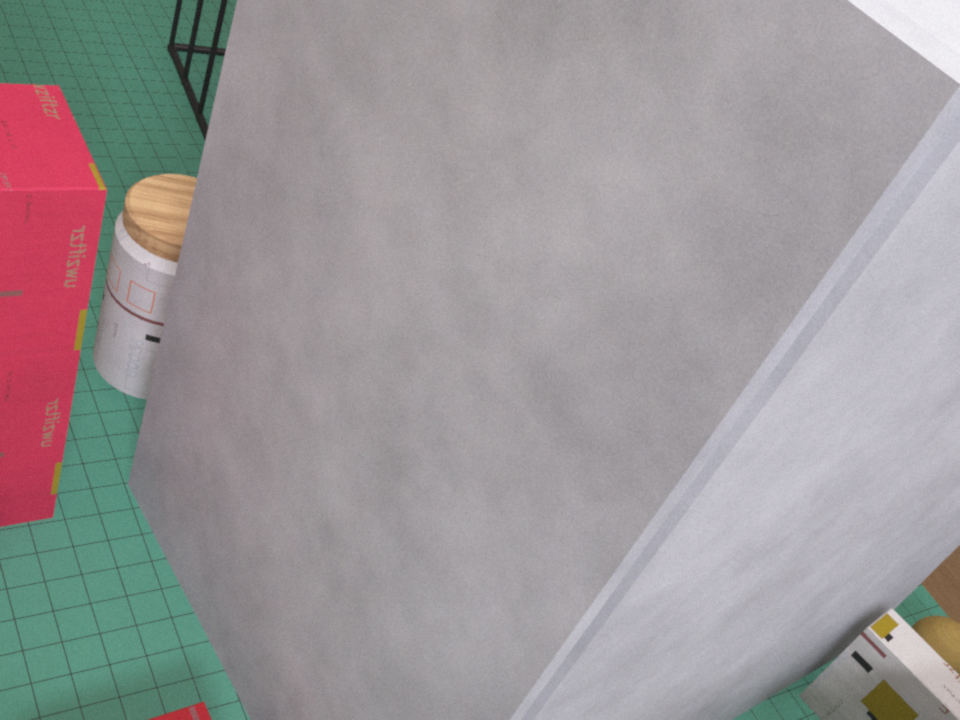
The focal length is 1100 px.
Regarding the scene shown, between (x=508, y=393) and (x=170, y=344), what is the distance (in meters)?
0.242

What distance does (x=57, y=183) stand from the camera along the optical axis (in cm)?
42.1

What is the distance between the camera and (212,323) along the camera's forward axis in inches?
18.76

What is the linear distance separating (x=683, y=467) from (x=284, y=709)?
0.279 m

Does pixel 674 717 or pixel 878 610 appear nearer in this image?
pixel 674 717

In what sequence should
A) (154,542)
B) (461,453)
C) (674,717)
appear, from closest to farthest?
1. (461,453)
2. (674,717)
3. (154,542)

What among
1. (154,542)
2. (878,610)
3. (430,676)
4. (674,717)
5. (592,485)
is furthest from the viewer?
(878,610)

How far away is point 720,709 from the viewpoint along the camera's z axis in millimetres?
567

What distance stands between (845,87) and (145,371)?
18.60 inches

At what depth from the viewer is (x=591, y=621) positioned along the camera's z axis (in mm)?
329

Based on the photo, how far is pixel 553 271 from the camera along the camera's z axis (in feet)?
1.000

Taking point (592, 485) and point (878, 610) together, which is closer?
point (592, 485)

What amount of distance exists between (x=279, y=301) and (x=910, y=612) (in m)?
0.517

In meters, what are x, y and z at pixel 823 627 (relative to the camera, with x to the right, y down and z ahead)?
(0.177, 0.138, 0.566)

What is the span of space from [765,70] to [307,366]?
0.229m

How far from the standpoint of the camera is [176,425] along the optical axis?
525 millimetres

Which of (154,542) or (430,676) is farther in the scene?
(154,542)

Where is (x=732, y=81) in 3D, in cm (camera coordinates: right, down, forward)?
(5.7, -6.3, 24.9)

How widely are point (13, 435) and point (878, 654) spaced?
460 millimetres

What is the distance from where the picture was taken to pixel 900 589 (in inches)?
24.65

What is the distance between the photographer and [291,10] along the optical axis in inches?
15.17

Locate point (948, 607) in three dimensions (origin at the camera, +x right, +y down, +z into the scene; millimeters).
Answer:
(880, 465, 2063)

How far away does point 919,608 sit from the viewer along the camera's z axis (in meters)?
0.743
